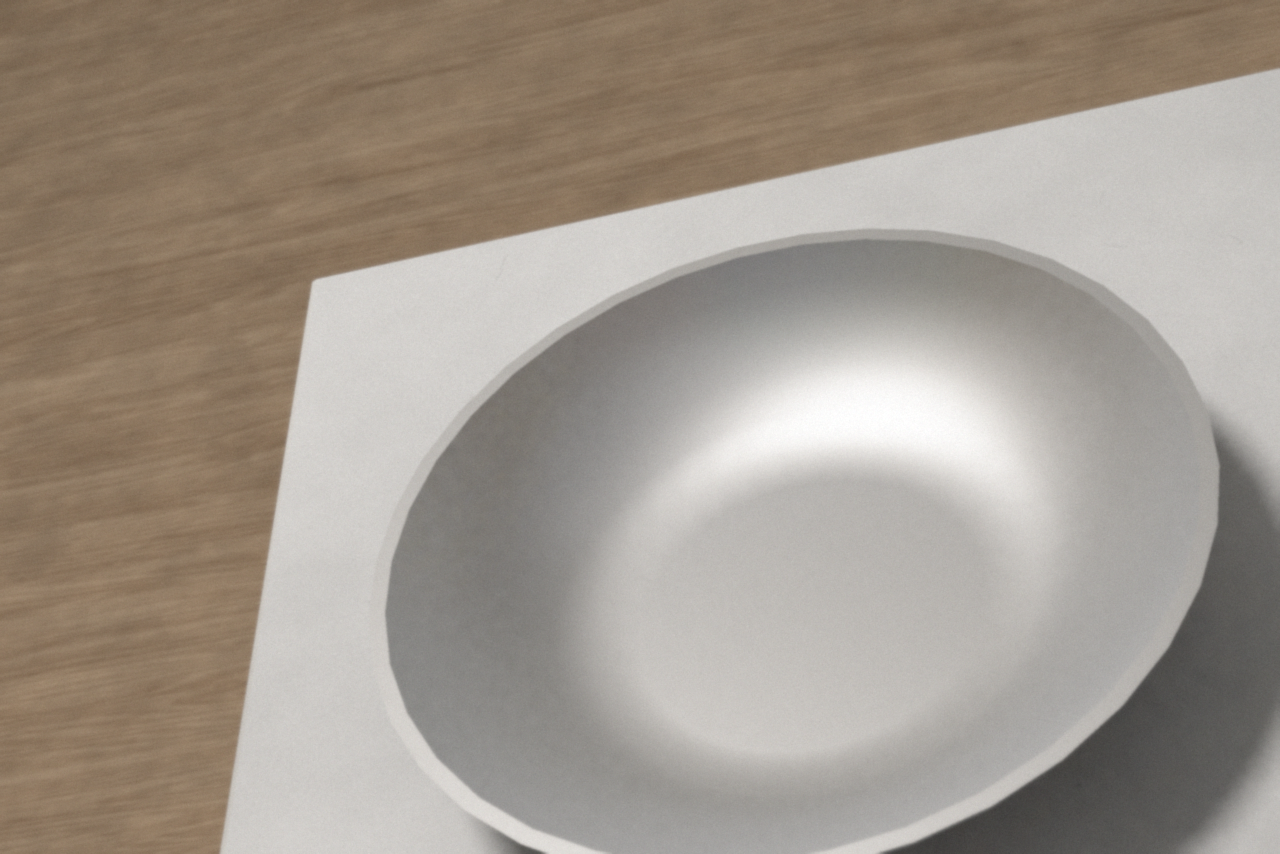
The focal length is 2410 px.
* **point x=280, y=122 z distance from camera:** 2.3m.
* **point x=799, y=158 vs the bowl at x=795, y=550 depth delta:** 1.6m.
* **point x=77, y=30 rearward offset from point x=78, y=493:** 0.5m.
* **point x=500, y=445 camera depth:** 0.4m.
